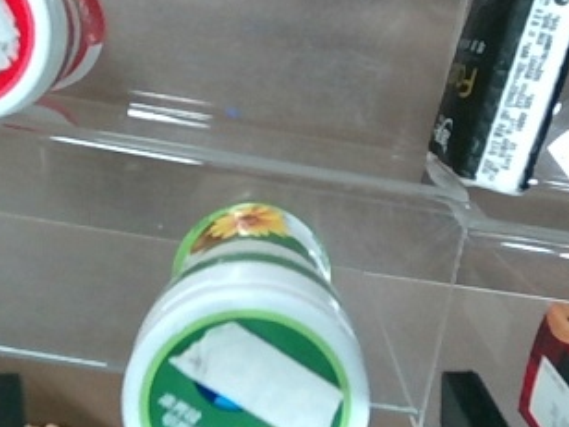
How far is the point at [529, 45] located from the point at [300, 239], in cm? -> Around 10.0 cm.
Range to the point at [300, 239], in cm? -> Looks like 22.0 cm.
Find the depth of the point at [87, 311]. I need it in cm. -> Looks like 24.7 cm.
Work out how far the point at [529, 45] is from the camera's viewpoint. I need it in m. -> That's 0.232 m.
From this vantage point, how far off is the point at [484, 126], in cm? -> Looks like 24.2 cm.
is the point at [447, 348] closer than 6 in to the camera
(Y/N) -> N
